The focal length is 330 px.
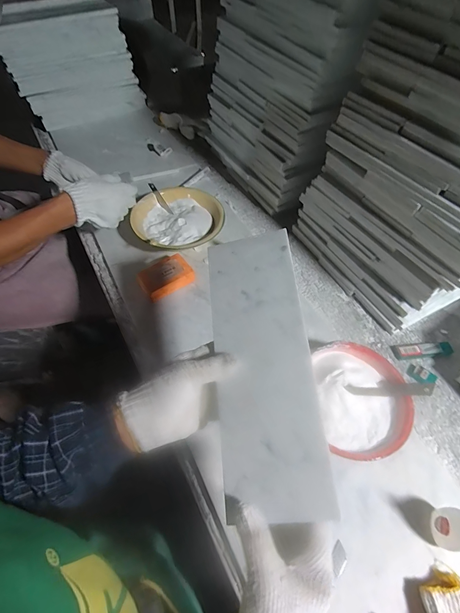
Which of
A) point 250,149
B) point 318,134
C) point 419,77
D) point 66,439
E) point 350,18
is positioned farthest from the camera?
point 250,149

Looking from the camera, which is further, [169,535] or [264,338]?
[169,535]

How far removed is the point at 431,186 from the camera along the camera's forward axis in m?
0.452

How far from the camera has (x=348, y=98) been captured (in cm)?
49.2

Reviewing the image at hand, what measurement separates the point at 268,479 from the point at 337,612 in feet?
0.741

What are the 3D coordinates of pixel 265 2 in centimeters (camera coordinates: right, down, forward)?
(5.9, -51.0, 55.9)

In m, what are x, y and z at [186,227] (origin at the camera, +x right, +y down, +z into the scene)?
(-0.089, -0.162, 0.682)

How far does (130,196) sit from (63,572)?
563 mm

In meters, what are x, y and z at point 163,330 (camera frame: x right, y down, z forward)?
(-0.116, 0.042, 0.578)

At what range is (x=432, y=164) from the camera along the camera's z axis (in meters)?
0.443

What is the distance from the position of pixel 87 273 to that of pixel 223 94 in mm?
501

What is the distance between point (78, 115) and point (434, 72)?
0.927m

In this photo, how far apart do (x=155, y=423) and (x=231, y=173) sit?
0.698 m

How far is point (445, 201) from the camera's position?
0.443m

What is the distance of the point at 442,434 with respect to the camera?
19.75 inches

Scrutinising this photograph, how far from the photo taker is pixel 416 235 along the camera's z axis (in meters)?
0.501

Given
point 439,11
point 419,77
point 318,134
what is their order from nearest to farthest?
1. point 439,11
2. point 419,77
3. point 318,134

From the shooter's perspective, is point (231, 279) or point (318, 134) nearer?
point (231, 279)

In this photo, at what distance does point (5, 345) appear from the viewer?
2.394ft

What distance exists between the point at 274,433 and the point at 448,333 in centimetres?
46.3

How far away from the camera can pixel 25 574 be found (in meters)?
0.211

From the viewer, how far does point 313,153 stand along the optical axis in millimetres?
655

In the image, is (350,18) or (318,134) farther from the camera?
(318,134)
